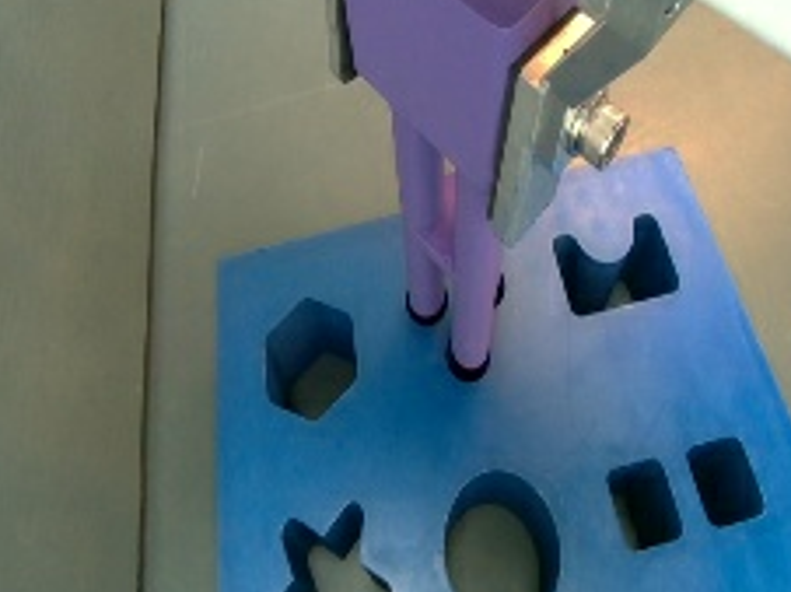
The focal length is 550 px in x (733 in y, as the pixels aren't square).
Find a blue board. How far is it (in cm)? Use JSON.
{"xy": [649, 450], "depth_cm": 21.5}
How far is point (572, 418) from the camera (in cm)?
22.2
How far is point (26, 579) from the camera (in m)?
0.219
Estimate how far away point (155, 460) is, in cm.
27.6
